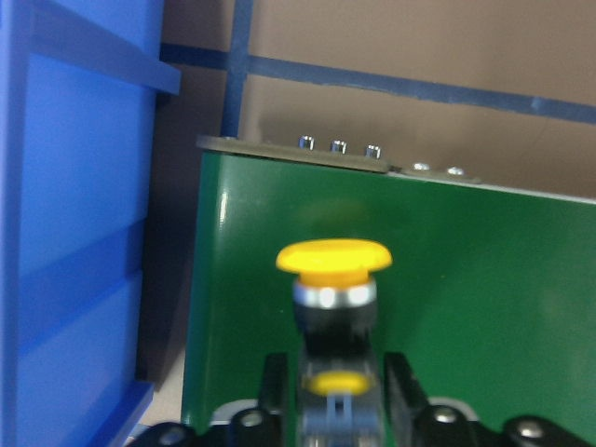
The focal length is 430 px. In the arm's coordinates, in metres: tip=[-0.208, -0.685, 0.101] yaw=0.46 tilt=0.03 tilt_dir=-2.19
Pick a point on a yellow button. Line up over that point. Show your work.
Yellow button: at (326, 263)
Spot straight below the gripper: (334, 379)
Offset right in the picture ~ -0.002 m
Offset up in the picture ~ 0.044 m
Picture right, in the arm's axes = (cos(yaw), sin(yaw)) = (cos(0.46), sin(0.46)) = (0.896, 0.444)
Picture up, in the arm's axes = (-sin(yaw), cos(yaw)) = (-0.444, 0.896)
Move = offset right * picture right + offset up * picture up = -0.002 * (0.896, 0.444) + 0.044 * (-0.444, 0.896) = (-0.021, 0.039) m
Target = tip + move = (-0.208, -0.685) + (-0.021, 0.039) = (-0.229, -0.646) m
Distance to move = sqrt((-0.021)**2 + 0.039**2) = 0.044 m
Lined up already (within 0.02 m)? 0.044 >= 0.02, so no
